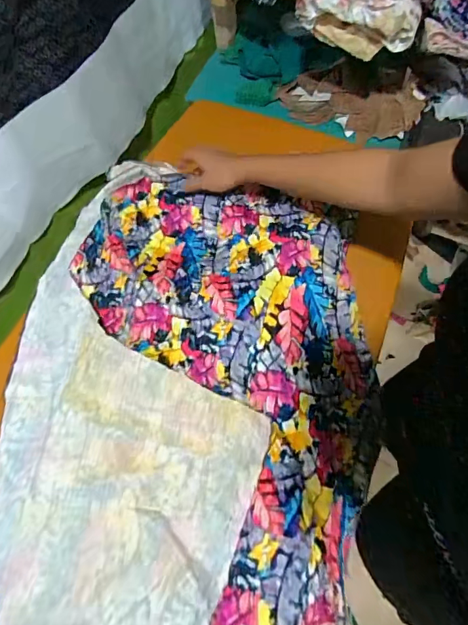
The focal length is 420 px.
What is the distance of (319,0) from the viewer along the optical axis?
22.08 inches

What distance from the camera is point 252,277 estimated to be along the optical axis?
0.570m

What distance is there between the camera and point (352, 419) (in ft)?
1.824

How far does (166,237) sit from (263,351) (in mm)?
227

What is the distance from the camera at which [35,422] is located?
0.609 meters

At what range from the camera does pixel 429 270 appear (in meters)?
1.368

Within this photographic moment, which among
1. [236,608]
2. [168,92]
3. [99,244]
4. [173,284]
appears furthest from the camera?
[168,92]

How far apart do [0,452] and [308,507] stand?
378mm

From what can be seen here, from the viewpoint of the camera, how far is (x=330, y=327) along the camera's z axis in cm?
55.4

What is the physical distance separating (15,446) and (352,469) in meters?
0.415

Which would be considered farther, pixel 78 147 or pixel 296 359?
pixel 78 147

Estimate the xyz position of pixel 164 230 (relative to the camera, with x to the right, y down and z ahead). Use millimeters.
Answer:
(-105, -133, 632)

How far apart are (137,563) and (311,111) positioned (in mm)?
822

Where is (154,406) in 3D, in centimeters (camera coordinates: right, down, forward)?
(-10.0, 10.4, 59.0)

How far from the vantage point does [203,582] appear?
20.37 inches

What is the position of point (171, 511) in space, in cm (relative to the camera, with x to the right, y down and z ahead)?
(-6.9, 20.5, 55.5)

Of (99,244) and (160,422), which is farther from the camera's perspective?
(99,244)

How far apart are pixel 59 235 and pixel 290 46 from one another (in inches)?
27.96

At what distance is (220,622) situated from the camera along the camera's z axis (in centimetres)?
51.4

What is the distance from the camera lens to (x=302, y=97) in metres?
0.852

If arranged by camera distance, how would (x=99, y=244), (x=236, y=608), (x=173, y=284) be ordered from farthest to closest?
(x=99, y=244) → (x=173, y=284) → (x=236, y=608)

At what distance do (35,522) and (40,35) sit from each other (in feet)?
2.048

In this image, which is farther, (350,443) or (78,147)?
(78,147)
